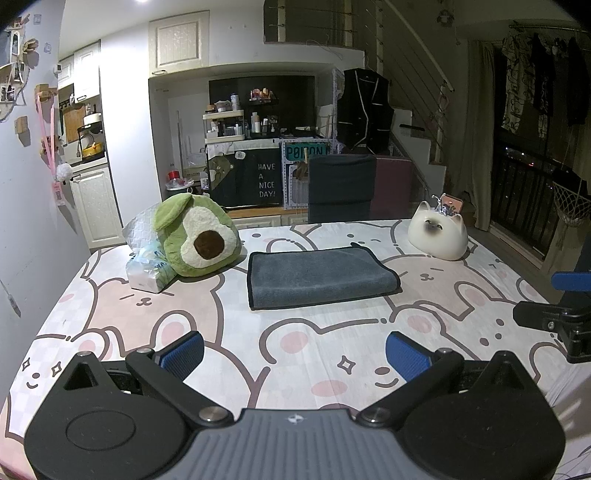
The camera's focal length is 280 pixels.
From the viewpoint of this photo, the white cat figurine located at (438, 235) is 25 in away.
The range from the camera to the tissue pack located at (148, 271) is 20 in.
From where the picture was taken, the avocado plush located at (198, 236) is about 22 in away.
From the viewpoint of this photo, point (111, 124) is 63 in away.
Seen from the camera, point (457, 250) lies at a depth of 24 in.
